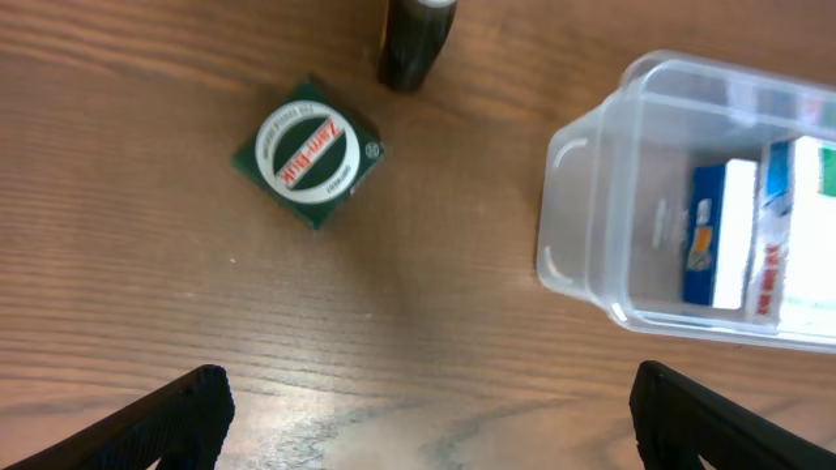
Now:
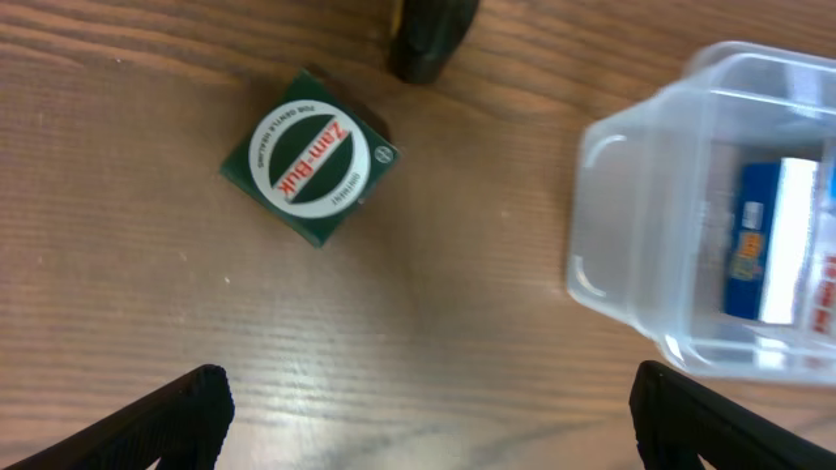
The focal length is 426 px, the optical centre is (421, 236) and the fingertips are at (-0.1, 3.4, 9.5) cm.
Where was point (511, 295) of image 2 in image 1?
[487, 281]
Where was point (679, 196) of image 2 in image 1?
[618, 192]
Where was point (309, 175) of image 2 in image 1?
[307, 166]
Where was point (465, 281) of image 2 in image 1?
[446, 267]
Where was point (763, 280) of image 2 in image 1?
[714, 269]
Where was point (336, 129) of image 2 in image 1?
[331, 127]
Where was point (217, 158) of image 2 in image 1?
[228, 151]
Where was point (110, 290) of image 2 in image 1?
[128, 267]
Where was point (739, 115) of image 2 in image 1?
[682, 122]
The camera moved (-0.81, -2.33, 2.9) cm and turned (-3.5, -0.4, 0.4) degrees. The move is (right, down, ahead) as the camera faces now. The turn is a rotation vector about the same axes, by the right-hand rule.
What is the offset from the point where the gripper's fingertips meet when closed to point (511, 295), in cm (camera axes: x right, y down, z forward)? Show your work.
Same point in image 1: (487, 281)
Lens distortion: small
With the camera's turn undone = (487, 281) rotated by (3.5, 0.4, -0.4) degrees = (490, 254)
Disparity in y = 254 - 295 = -41 px
Pixels from centre = 254 - 236 = 18 px
Depth = (focal length * move down - pixels from centre * move ahead) / disparity = (426 * (-2.33) - 18 * 2.9) / (-41) = (-992.58 - 52.2) / (-41) = -1044.78 / (-41) = 25.5 cm
Right of the camera = (x - centre x) * depth / focal length = (511 - 421) * 25.5 / 426 = 5.4 cm
Down from the camera = (y - centre y) * depth / focal length = (295 - 236) * 25.5 / 426 = 3.5 cm
Offset = (right, down, depth) - fingertips = (5.4, 3.5, 25.5) - (-0.1, 3.4, 9.5) = (5.5, 0.1, 16.0) cm
Would the fingertips close on that exact spot? no
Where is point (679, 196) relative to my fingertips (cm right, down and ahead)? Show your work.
Same point in image 1: (618, 192)
Lens distortion: small
With the camera's turn undone = (618, 192) rotated by (3.5, 0.4, -0.4) degrees = (623, 164)
Disparity in x = 623 - 679 = -56 px
Pixels from centre = 623 - 421 = 202 px
Depth = (focal length * move right - pixels from centre * move ahead) / disparity = (426 * (-0.81) - 202 * 2.9) / (-56) = (-345.06 - 585.8) / (-56) = -930.86 / (-56) = 16.6 cm
Right of the camera: about 10.2 cm
Down from the camera: about -1.6 cm
Offset = (right, down, depth) - fingertips = (10.2, -1.6, 16.6) - (-0.1, 3.4, 9.5) = (10.3, -5.0, 7.1) cm
Would the fingertips close on that exact spot? no
